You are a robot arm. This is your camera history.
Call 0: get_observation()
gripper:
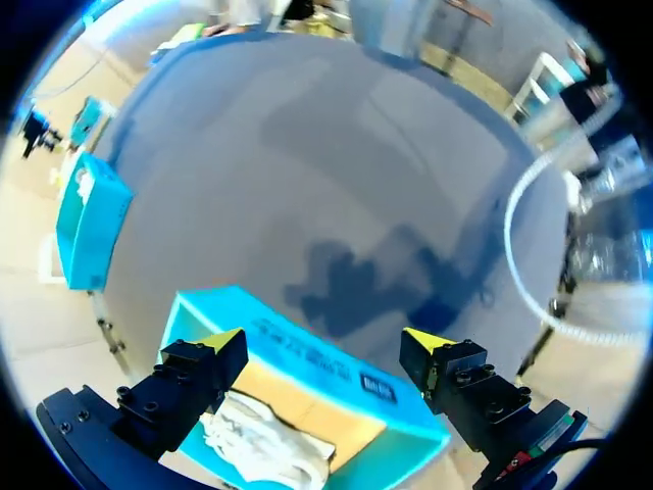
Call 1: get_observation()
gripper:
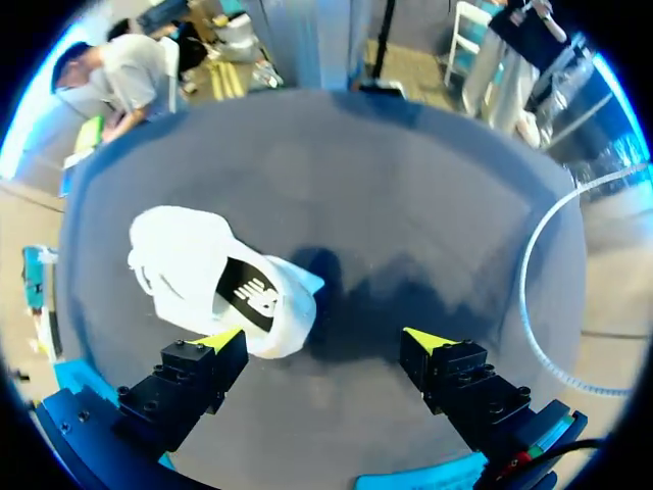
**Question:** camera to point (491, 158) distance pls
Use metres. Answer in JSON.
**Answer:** {"result_m": 0.267}

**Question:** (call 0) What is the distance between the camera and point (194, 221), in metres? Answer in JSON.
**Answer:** {"result_m": 0.351}

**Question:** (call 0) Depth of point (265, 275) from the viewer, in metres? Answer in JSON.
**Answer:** {"result_m": 0.330}

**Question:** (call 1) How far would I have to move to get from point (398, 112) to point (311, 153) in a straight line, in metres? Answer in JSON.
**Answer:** {"result_m": 0.161}

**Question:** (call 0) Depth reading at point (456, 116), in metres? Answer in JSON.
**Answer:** {"result_m": 0.326}

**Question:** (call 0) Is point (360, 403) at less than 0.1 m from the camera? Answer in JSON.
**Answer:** {"result": false}

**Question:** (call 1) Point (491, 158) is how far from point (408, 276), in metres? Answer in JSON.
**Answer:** {"result_m": 0.268}

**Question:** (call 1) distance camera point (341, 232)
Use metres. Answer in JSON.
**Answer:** {"result_m": 0.260}

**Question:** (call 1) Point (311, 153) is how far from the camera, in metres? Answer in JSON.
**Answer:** {"result_m": 0.275}

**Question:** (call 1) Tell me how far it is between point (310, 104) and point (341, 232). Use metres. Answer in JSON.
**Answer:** {"result_m": 0.215}

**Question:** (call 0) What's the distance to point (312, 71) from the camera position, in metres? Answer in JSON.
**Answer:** {"result_m": 0.363}

